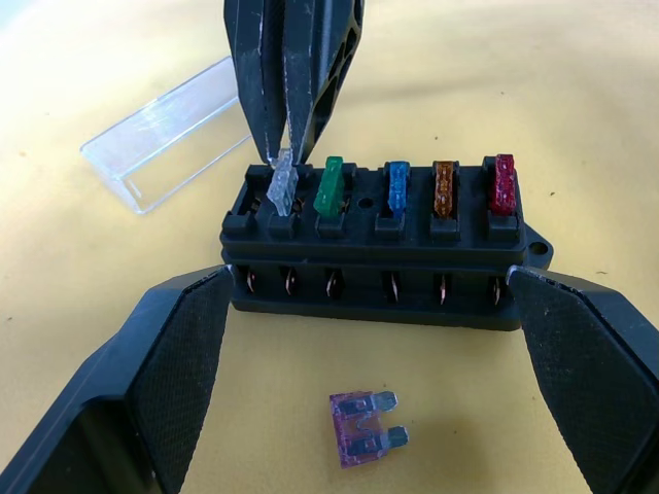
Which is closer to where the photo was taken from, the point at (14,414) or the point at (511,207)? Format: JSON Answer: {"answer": "point at (511,207)"}
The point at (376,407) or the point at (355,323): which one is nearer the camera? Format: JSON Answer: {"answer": "point at (376,407)"}
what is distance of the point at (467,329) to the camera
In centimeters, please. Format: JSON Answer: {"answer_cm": 12.6}
